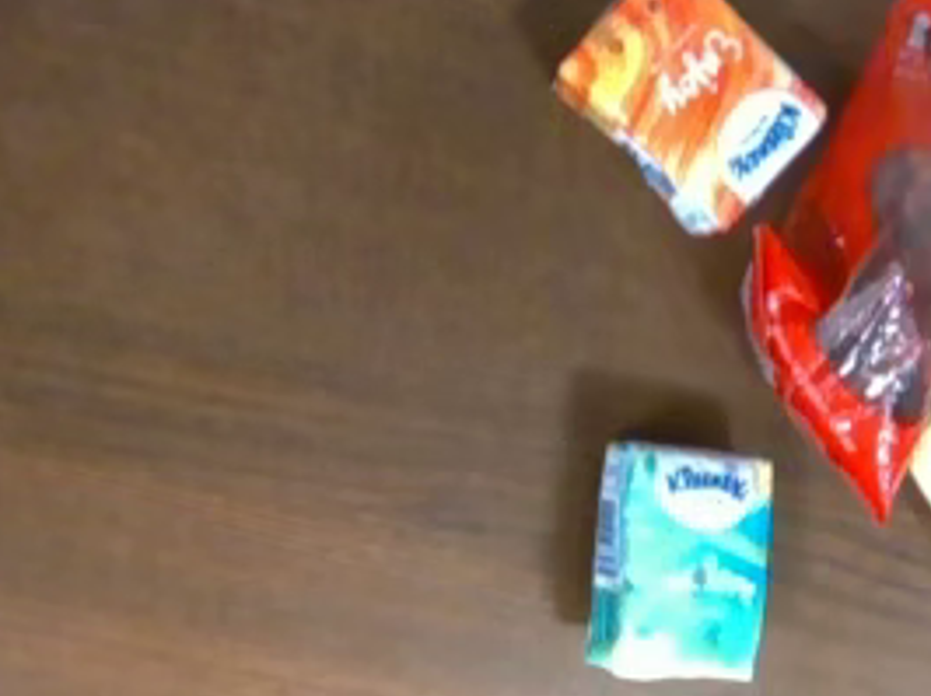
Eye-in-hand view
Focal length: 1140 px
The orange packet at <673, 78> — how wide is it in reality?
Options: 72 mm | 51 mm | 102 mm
72 mm

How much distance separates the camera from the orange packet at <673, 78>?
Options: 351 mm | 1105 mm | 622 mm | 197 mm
351 mm

